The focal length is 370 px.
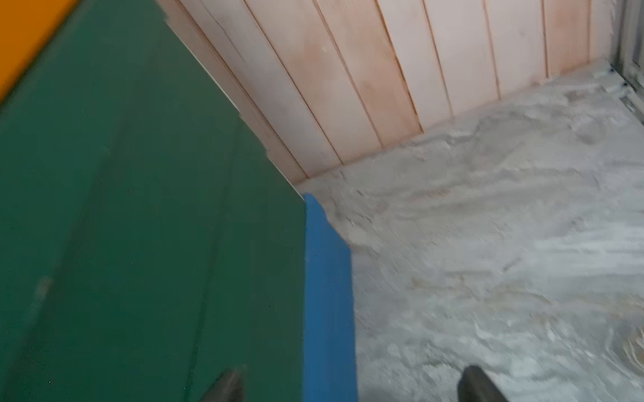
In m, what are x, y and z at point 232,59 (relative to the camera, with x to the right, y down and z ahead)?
(-0.114, -0.174, 0.488)

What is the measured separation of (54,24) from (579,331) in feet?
1.419

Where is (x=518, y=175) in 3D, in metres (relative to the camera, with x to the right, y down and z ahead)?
(0.240, -0.030, 0.432)

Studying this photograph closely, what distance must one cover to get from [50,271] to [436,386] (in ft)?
1.096

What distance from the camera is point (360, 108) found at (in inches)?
21.23

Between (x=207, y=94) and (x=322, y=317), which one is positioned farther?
(x=322, y=317)

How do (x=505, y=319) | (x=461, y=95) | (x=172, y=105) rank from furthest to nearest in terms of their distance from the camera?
1. (x=461, y=95)
2. (x=505, y=319)
3. (x=172, y=105)

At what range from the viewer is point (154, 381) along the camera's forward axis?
0.183 meters

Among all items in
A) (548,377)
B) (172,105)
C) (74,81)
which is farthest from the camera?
(548,377)

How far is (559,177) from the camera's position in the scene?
0.405 m

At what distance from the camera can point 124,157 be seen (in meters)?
0.198

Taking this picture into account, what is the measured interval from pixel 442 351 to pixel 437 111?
31.5 cm

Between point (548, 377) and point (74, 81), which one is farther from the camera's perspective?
point (548, 377)

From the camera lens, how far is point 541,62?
0.481m

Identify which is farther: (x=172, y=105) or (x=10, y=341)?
(x=172, y=105)

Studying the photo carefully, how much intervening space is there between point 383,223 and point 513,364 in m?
0.216

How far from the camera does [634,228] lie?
13.50 inches

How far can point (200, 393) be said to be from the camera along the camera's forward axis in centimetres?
20.6

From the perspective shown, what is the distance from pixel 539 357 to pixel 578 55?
1.261ft

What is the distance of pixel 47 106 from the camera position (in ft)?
0.553

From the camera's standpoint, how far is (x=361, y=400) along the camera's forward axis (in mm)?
397

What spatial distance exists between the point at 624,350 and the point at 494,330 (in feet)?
0.348

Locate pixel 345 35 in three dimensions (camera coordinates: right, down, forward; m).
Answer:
(0.031, -0.197, 0.461)
